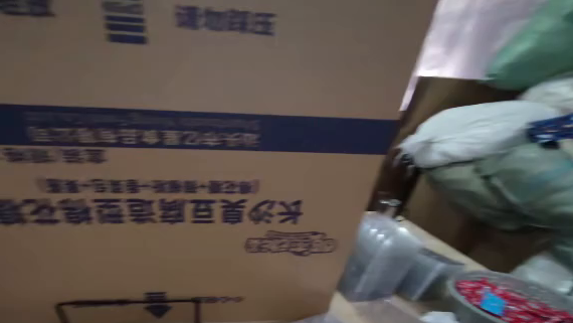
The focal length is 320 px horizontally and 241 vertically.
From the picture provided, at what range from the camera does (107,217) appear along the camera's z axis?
15.55 inches

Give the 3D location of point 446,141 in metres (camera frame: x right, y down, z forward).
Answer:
(0.559, -0.072, 1.321)

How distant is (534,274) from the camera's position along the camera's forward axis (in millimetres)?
1005

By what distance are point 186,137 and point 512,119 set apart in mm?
1172

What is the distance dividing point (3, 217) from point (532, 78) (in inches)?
61.30

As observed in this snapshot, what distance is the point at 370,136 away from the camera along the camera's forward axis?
44.6cm

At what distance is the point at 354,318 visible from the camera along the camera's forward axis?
2.017ft

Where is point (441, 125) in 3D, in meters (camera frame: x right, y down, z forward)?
(0.570, -0.154, 1.417)

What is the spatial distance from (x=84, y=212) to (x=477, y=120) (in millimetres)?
1314

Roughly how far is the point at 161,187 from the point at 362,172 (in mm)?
272

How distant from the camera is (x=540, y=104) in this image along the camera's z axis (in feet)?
4.114

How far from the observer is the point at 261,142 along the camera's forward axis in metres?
0.410

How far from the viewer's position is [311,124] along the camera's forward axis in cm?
42.0

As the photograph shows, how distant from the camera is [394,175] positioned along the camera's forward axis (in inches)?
61.97

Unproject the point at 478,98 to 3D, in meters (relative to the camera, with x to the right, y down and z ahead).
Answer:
(0.711, -0.287, 1.489)

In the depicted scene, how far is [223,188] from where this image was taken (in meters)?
0.420

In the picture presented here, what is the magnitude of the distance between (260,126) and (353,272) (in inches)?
18.68

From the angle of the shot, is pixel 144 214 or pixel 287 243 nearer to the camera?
pixel 144 214

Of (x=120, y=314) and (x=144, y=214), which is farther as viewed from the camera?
(x=120, y=314)

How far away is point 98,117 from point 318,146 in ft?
0.841
